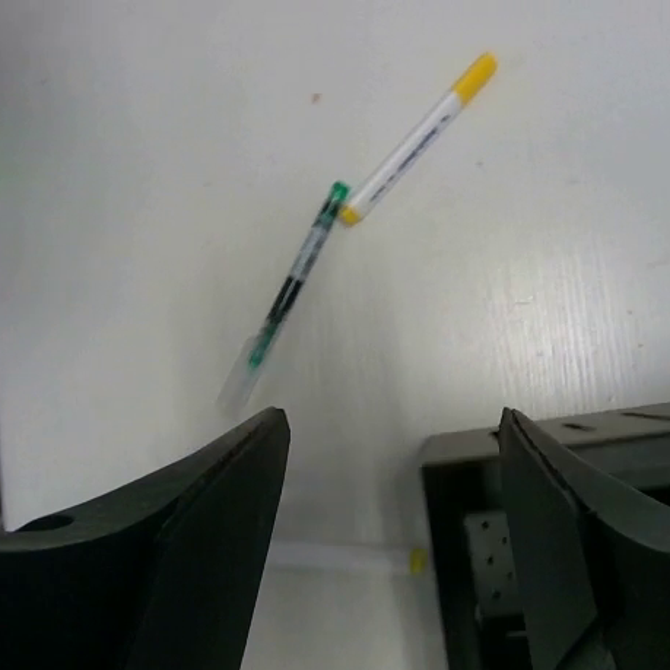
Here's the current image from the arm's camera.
What left-right shift would put the TCP in line with the green pen at 292,285 (centimetres)? Roughly is fine. Format: JSON Count right as positive.
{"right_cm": -6}
Tell me the distance between the camera and the yellow-capped white pen at 416,137. Answer in centimetres. Roughly is fine. Format: JSON
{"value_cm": 32}
Gripper pointing at the yellow-capped white pen at 416,137 with under 3 cm of offset from its axis? Format: JSON
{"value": false}
The green pen at 292,285 is how far from the camera (centimetres)? Roughly is fine. Format: JSON
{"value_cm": 31}
